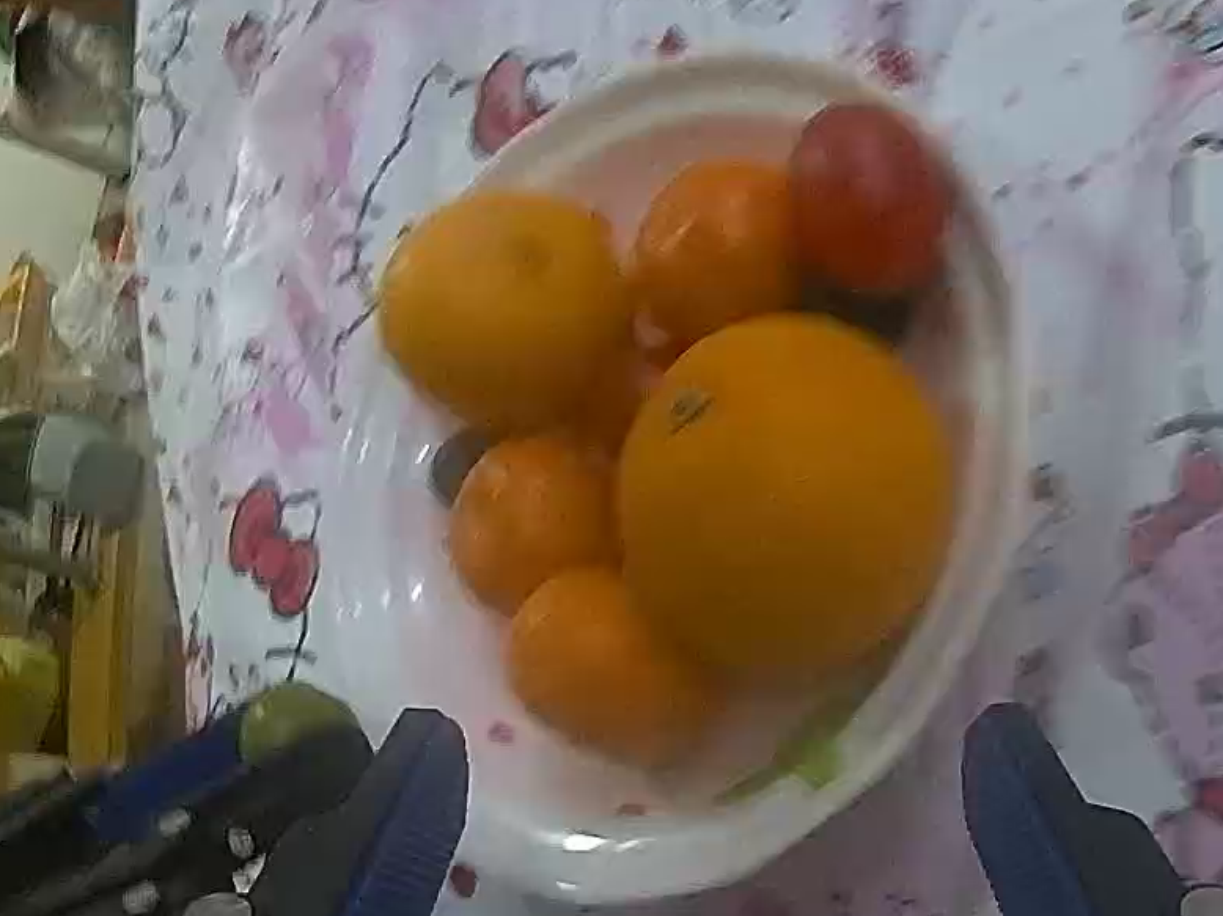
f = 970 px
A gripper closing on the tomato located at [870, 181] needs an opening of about three centimetres.
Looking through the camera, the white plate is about twenty centimetres away.
